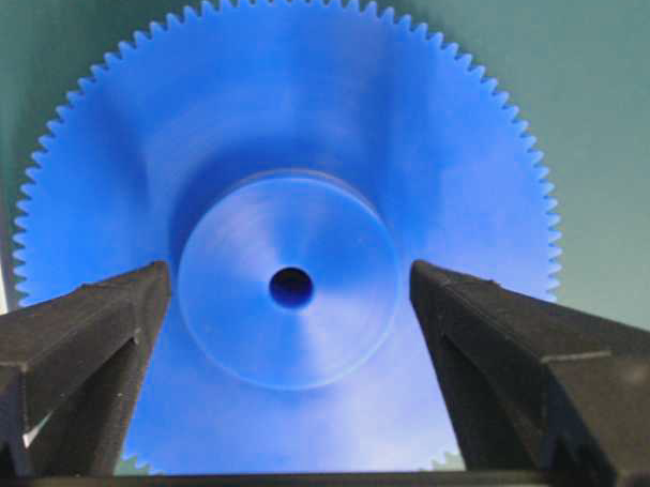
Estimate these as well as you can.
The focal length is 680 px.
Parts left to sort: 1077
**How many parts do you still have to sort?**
I still have 1077 parts to sort.

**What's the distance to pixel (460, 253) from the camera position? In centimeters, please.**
~20.0 cm.

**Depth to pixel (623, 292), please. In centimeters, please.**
~22.0 cm.

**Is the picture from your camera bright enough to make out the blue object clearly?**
Yes, bright enough

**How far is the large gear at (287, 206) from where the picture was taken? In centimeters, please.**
~18.4 cm.

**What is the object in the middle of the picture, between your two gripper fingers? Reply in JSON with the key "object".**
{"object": "blue gear"}

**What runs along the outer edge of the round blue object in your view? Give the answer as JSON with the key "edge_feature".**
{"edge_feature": "small teeth"}

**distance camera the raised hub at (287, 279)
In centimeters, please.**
~19.8 cm.

